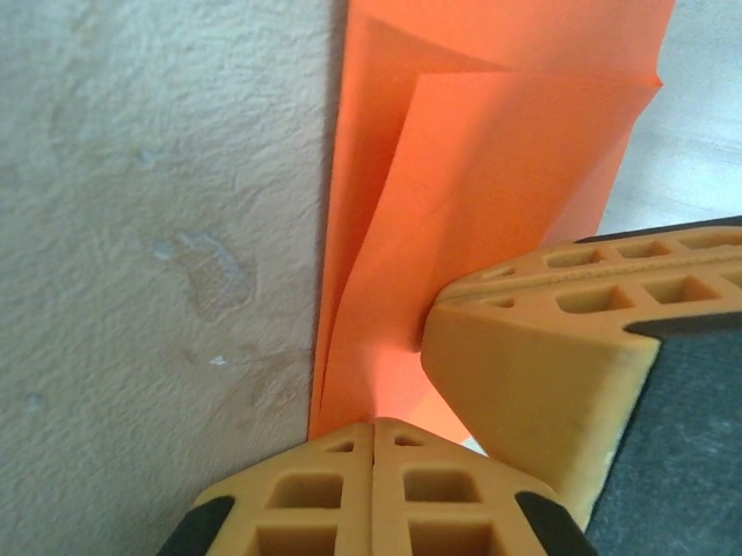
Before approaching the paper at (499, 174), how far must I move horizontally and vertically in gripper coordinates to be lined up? right 2.4 cm, then up 5.2 cm
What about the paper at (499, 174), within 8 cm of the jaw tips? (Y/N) Y
